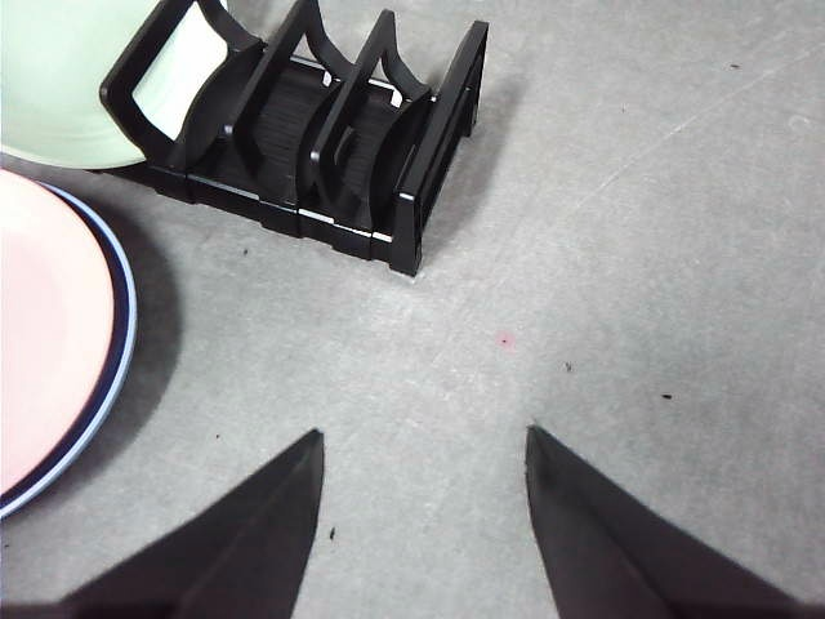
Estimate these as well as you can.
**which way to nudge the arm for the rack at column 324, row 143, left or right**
To line up with the rack at column 324, row 143, the gripper must shift left.

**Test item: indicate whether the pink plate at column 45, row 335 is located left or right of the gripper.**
The pink plate at column 45, row 335 lies to the gripper's left.

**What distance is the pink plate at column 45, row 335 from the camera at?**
The pink plate at column 45, row 335 lies at roughly 12.5 inches from the camera.

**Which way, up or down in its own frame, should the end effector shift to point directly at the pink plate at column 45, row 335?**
To aim directly at the pink plate at column 45, row 335, the end effector must shift, in its own frame, down.

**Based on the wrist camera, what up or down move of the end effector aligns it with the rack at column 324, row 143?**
According to the wrist camera, the rack at column 324, row 143 sits relative to the claw's center line at 1.8 inches up.

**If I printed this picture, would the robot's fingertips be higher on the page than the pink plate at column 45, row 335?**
No.

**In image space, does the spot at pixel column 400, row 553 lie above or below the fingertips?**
The spot at pixel column 400, row 553 appears below the fingertips in the shot.

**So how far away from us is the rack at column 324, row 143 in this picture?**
The camera sees the rack at column 324, row 143 at a depth of 10.8 inches.

